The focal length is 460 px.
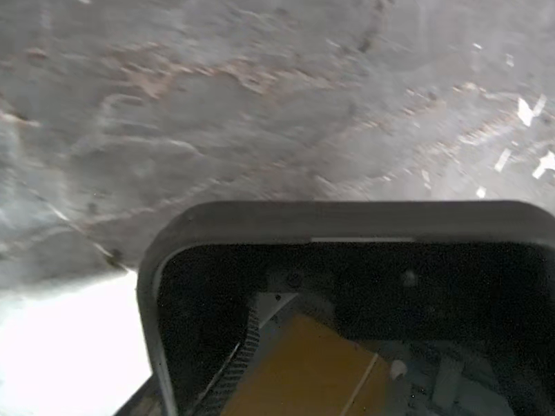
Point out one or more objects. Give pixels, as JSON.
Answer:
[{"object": "black phone case", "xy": [354, 218]}]

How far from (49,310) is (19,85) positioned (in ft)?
0.16

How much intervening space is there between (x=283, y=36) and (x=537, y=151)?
0.10 metres

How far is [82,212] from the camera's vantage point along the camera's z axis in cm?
11.6

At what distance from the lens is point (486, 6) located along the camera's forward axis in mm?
124

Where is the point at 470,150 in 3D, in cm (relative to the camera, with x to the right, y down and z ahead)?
(6.3, -1.8, 14.2)

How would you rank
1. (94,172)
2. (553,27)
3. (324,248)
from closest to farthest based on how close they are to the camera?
1. (324,248)
2. (94,172)
3. (553,27)

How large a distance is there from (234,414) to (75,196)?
56mm

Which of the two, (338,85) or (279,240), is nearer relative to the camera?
(279,240)

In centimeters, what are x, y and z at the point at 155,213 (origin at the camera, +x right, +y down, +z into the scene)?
(-2.8, 0.0, 12.1)

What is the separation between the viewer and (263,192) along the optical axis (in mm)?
127

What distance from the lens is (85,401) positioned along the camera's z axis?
13.5 centimetres

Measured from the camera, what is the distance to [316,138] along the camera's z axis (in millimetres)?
125

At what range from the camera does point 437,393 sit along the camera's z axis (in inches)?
3.62

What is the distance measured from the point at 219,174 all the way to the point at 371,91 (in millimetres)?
45

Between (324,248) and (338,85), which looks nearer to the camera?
(324,248)

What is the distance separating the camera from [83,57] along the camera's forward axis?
0.10 meters

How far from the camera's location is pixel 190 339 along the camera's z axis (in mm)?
92
